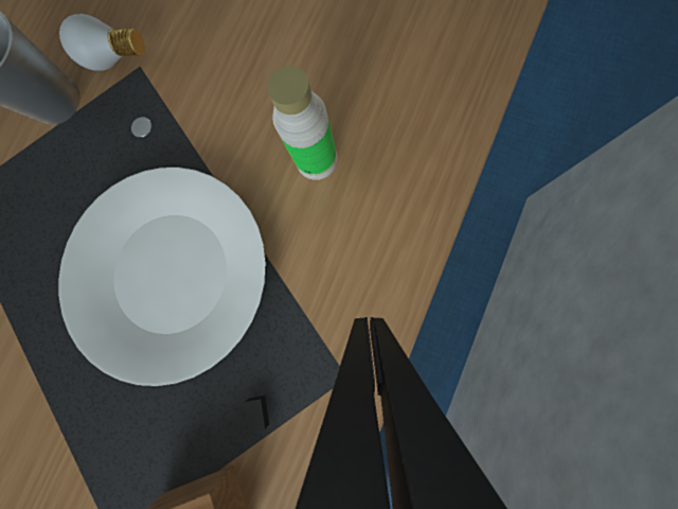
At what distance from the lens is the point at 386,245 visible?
0.334m

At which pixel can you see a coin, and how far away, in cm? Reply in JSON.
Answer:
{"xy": [141, 127], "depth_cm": 38.1}

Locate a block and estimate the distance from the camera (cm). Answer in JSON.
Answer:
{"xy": [256, 414], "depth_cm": 31.0}

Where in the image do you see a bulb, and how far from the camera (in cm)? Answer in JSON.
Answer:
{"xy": [97, 41], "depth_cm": 35.7}

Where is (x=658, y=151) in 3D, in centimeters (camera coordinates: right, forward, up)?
(46.8, 48.1, 15.1)

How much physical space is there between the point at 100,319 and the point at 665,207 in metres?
0.688

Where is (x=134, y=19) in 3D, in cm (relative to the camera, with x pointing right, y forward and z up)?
(-25.4, 40.7, 29.1)

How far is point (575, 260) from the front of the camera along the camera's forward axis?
58.0 cm

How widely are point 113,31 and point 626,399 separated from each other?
700 mm

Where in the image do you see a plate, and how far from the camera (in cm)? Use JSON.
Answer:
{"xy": [161, 276], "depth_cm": 34.9}

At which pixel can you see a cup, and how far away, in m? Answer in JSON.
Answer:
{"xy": [33, 80], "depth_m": 0.337}

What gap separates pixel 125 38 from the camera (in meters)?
0.357

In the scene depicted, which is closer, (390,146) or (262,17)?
(390,146)

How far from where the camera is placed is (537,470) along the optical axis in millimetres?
461

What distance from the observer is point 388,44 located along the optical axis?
367mm

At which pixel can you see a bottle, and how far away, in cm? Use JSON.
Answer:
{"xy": [302, 123], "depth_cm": 25.4}

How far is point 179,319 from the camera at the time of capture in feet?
1.117

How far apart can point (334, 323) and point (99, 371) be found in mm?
254

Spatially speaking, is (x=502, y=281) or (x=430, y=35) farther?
(x=502, y=281)

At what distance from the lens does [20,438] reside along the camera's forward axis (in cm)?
34.4

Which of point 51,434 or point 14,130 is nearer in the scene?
point 51,434

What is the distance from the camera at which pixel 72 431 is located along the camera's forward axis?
0.339 m

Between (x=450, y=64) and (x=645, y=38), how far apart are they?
3.690 ft
